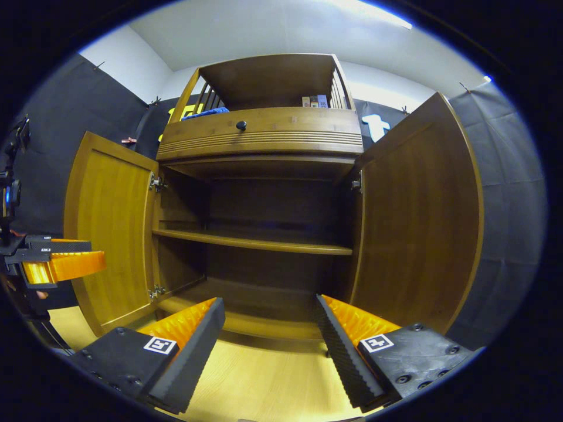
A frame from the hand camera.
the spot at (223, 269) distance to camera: 800 mm.
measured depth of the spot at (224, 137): 433 mm.
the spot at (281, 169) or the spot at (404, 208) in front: The spot at (404, 208).
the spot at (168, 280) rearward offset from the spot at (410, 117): 348 mm.
